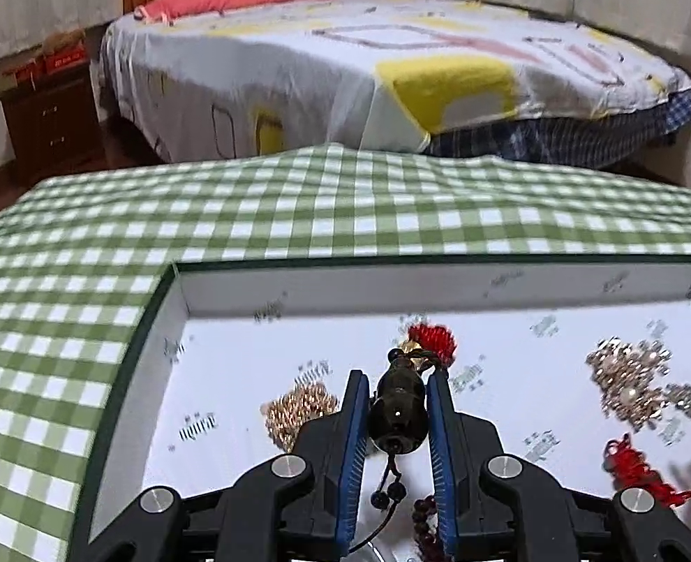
Say which is more distant from the camera: the red tassel at column 434, row 342 or the bed at column 399, row 66.
(A) the red tassel
(B) the bed
Answer: B
How much distance separates the camera from the dark gourd-shaped pendant at column 399, row 415?
(A) 11.0 cm
(B) 5.3 cm
Answer: A
Which of the two, point column 372, row 203 or the white tray at column 329, row 290, is further from the camera?
(A) point column 372, row 203
(B) the white tray at column 329, row 290
Answer: A
Tell me how far into the scene point column 71, row 308 sits, measured from the camera.
(A) 96.5 cm
(B) 23.7 cm
(C) 60.4 cm
(D) 37.9 cm
Answer: B
How far is the red tassel at column 434, row 342 from the white tray at column 329, row 290?
(A) 5.9 cm
(B) 8.3 cm
(C) 4.2 cm
(D) 3.0 cm
Answer: A
